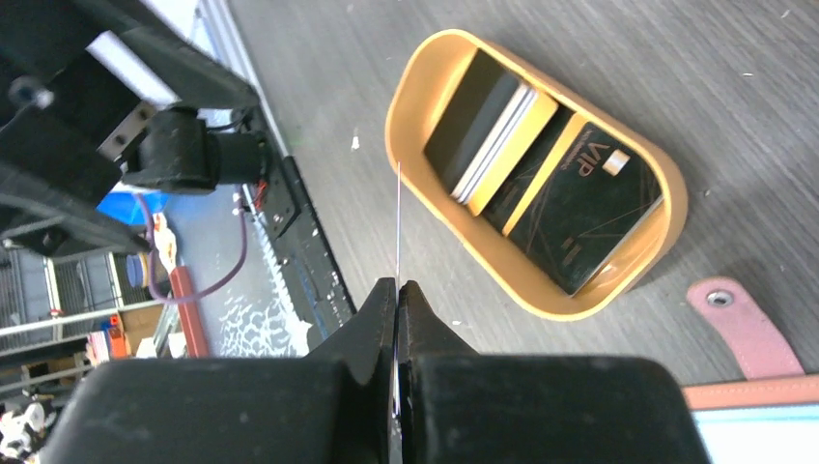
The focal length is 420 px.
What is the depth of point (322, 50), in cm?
42.0
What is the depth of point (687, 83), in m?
0.20
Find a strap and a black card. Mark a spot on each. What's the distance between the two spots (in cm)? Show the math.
Strap: pixel (720, 300), depth ≈ 18.8 cm
Black card: pixel (598, 195), depth ≈ 22.4 cm
Difference across the image ≈ 6.4 cm
Depth difference = 22.4 − 18.8 = 3.6 cm
Total distance = √(difference across the image² + depth difference²) = √(6.4² + 3.6²) = 7.3 cm
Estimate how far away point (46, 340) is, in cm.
312.1
